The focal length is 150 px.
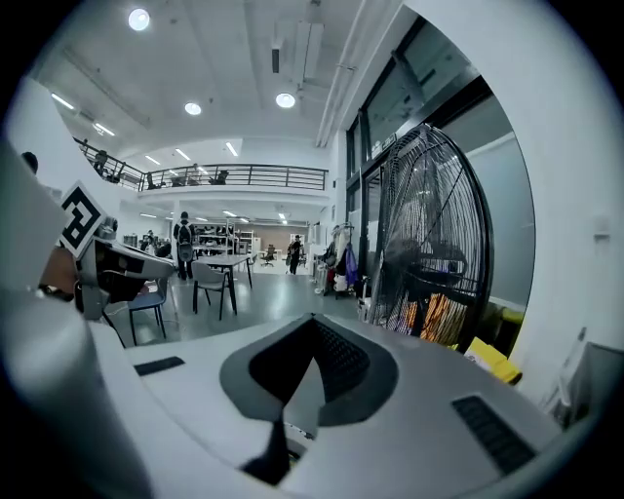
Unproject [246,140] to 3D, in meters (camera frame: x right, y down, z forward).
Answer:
(-2.535, -3.825, 4.524)

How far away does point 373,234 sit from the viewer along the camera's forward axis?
249.8 cm

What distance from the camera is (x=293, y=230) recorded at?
5650 mm

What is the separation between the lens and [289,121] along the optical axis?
3.876 m

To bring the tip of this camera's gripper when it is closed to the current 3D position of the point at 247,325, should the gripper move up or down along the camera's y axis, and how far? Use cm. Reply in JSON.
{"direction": "down", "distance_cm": 99.0}

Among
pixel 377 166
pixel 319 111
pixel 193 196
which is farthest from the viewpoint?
pixel 193 196

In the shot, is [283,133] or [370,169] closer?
[370,169]

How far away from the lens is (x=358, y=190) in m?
3.366

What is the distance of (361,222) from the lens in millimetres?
2823

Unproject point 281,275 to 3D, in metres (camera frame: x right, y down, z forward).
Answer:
(-1.066, 1.011, 4.597)

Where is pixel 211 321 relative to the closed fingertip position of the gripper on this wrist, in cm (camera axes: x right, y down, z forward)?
(-135.0, 96.3, 146.3)

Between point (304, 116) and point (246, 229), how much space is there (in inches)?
176.22

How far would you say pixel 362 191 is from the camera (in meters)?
2.777

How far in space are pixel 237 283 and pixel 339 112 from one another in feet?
17.134

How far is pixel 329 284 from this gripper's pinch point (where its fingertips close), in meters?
2.996

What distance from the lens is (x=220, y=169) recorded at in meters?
4.400

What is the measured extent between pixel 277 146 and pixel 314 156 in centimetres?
139.3

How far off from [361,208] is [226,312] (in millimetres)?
2972

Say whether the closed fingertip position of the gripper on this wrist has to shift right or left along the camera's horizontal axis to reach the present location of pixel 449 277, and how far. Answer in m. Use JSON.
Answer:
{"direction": "right", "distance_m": 0.382}

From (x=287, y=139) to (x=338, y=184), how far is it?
9.707 feet

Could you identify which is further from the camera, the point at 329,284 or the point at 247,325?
the point at 329,284

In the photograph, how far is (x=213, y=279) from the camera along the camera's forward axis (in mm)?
1629

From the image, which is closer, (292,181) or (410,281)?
(410,281)

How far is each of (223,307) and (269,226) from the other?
12.885 ft

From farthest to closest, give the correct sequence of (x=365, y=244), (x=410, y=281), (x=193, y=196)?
(x=193, y=196), (x=365, y=244), (x=410, y=281)

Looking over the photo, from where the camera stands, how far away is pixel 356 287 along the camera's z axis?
111.16 inches

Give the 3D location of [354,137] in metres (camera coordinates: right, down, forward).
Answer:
(1.109, -2.953, 3.514)
